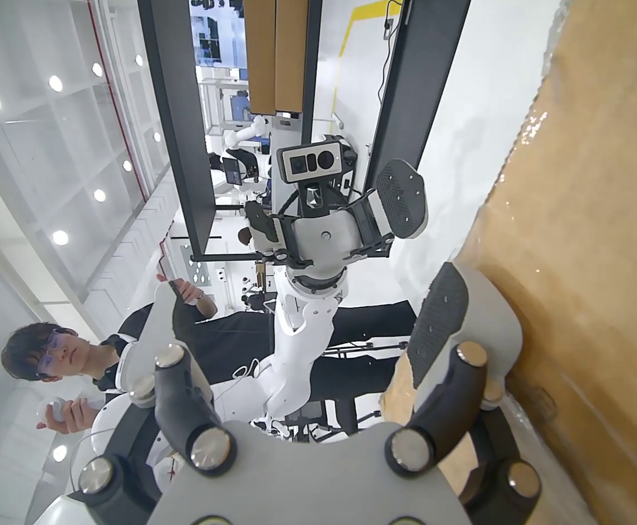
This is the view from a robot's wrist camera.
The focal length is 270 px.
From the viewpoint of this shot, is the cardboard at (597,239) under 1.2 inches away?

no

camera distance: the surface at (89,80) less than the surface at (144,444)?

no

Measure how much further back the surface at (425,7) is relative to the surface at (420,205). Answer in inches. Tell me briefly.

Something like 15.2 inches.

